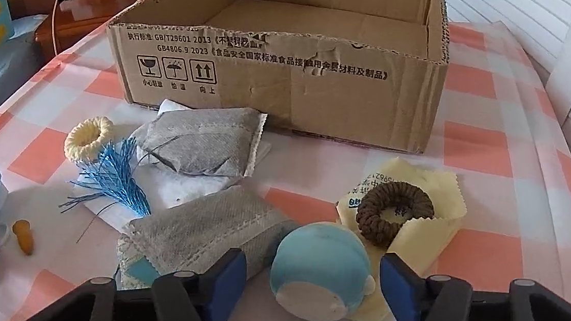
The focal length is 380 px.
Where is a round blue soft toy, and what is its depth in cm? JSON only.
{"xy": [319, 273], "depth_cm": 16.2}
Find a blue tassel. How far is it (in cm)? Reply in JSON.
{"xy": [109, 176], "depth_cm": 23.9}
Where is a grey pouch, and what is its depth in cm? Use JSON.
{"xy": [217, 141], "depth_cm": 24.5}
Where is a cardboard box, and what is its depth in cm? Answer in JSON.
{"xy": [339, 51], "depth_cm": 22.9}
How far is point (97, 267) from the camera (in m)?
0.192
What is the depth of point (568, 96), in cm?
36.0
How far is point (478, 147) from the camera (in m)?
0.288
